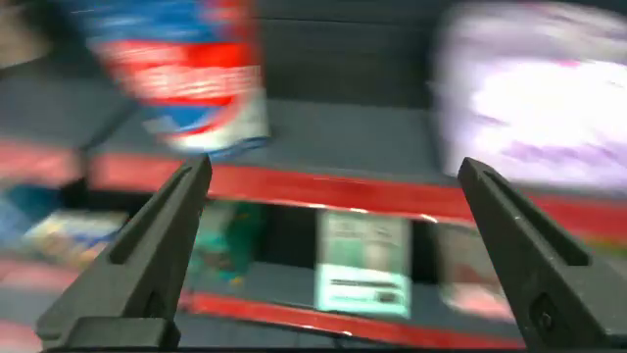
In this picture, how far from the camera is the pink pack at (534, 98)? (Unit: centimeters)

Around 28.2 centimeters.

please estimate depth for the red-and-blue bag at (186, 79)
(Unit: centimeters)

Somewhere near 31.3 centimeters.

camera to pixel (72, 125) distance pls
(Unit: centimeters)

It's roughly 41.0 centimeters from the lens.

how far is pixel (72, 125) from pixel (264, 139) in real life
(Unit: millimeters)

I get 251 millimeters.

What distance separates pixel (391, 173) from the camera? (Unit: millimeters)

350 millimeters.

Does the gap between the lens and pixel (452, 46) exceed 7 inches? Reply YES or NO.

YES

